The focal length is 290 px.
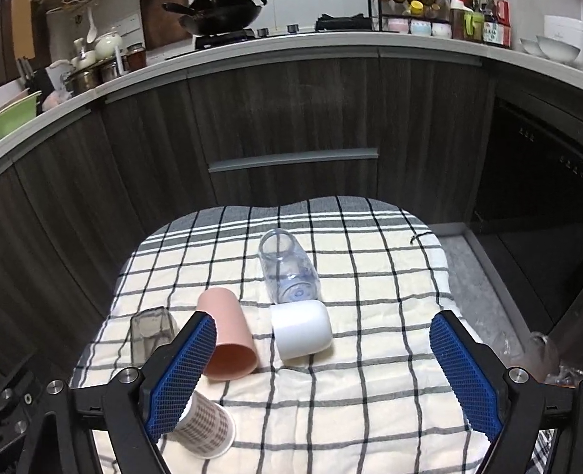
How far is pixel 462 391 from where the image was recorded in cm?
7.1

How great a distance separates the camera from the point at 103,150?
90.0 cm

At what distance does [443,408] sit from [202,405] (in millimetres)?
256

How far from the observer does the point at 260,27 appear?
44.63 inches

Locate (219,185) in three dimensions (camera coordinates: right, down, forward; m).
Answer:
(-0.266, -0.187, 1.036)

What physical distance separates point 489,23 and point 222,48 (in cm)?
89.2

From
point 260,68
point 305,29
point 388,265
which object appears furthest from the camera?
point 305,29

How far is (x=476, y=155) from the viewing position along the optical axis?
89.1 centimetres

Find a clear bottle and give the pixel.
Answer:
(289, 266)

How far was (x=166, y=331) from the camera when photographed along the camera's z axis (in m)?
0.34

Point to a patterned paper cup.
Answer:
(205, 425)

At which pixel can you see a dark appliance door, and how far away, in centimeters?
[551, 192], 52.7 centimeters

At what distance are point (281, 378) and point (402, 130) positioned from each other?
2.788ft

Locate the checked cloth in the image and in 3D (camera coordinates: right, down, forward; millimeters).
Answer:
(366, 383), at (84, 171, 302)

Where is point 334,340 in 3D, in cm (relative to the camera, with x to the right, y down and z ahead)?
(5.4, 13.4, 35.8)

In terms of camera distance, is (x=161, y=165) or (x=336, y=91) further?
(x=161, y=165)

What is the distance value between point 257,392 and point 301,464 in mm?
104

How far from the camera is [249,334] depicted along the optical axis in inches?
13.04

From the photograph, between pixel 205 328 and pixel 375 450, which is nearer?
pixel 205 328

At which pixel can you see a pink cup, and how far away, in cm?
(226,337), 30.2 cm

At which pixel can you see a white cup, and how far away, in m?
(301,331), 0.313 m

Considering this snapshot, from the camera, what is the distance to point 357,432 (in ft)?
0.84

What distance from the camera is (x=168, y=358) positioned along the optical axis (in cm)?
8.1
